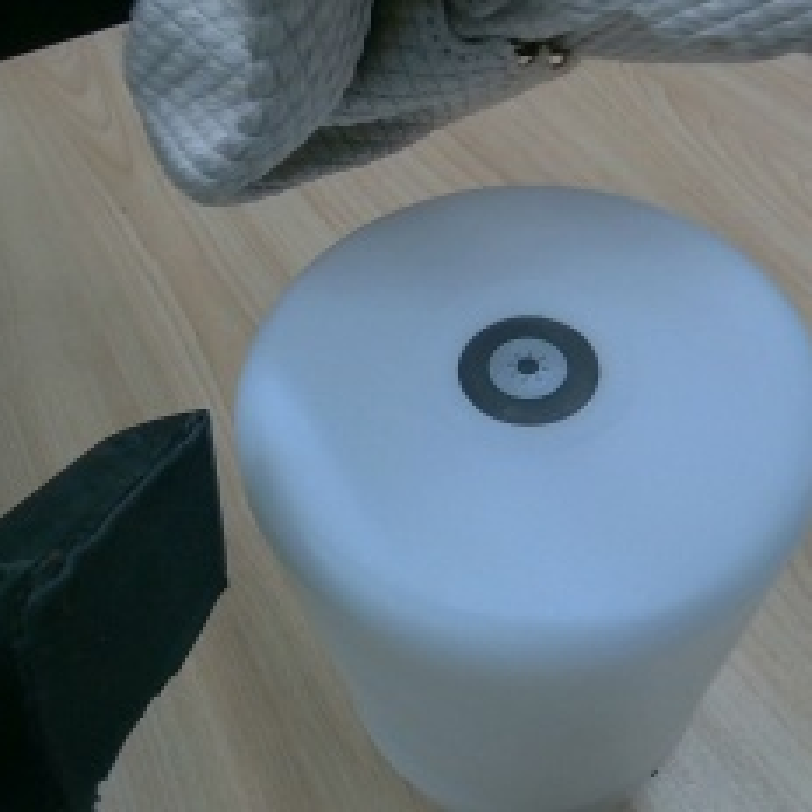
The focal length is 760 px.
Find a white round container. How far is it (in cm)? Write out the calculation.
Position in the image: (537, 407)
Endpoints: (264, 329), (743, 620)
Size in the image = √((743 − 264)² + (620 − 329)²) = 560 px
Real size ≈ 7.6 cm
Depth = focal length × real size ÷ size in the image = 760 × 7.6 ÷ 560 = 10.3 cm
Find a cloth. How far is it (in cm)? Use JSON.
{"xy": [299, 68], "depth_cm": 9.5}
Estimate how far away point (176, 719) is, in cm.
19.2
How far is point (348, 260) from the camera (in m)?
0.118
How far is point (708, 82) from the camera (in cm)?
36.7
